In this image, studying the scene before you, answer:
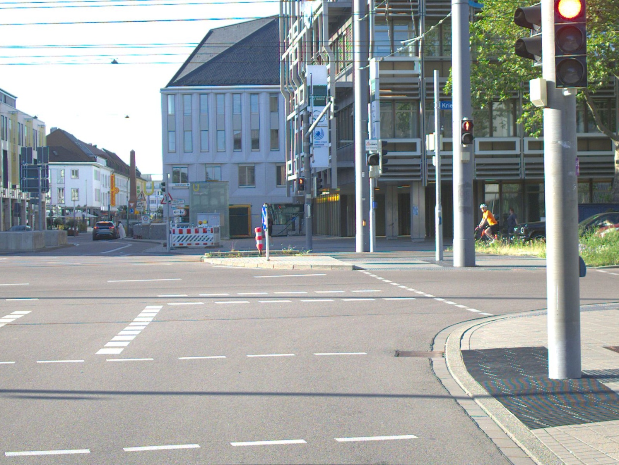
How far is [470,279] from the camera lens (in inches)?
1011

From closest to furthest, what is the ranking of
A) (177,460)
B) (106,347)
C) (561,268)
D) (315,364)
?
(177,460) < (315,364) < (106,347) < (561,268)

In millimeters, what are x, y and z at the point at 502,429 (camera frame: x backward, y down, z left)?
(-9211, 1354, -1338)

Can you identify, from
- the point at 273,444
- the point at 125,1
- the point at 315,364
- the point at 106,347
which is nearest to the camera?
the point at 273,444

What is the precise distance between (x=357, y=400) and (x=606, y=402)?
6.27 ft

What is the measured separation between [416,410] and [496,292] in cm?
1292

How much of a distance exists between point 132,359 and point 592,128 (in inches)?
2273

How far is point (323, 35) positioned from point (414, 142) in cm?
1097

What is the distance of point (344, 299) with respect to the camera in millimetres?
21239

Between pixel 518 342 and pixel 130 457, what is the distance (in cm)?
726

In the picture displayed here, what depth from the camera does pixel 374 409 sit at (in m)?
9.95

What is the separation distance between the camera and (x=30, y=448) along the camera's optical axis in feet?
27.6

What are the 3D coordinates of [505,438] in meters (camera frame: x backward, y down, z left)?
(-8.82, 1.36, -1.30)

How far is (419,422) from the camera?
9363mm

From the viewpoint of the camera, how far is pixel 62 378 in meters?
11.8

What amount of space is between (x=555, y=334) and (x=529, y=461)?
735cm

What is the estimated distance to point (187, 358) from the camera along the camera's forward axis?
13.3 meters

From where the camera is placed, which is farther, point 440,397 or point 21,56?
point 21,56

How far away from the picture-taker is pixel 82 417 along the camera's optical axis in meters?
9.57

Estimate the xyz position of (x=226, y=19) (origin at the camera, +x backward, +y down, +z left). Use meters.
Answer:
(-37.04, -5.91, 2.31)

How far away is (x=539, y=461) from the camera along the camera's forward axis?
810 centimetres

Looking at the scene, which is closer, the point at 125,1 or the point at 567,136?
the point at 125,1
